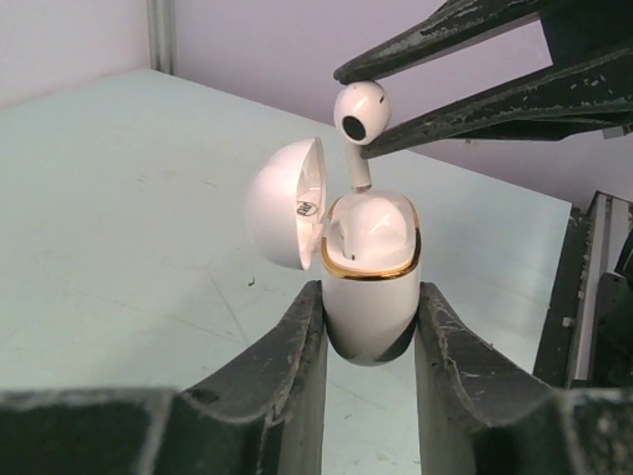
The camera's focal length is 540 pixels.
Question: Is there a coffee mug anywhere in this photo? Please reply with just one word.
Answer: No

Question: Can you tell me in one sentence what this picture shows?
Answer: A dark gripper holds an open white earbud case with a gold-coloured rim while another dark gripper grasps a white earbud at the case.

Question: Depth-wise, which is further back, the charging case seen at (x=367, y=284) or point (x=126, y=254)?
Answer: Point (x=126, y=254).

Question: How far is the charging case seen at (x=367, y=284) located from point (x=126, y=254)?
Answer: 0.434 metres.

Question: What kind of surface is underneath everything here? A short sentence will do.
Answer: There is a pale, slightly scuffed tabletop below.

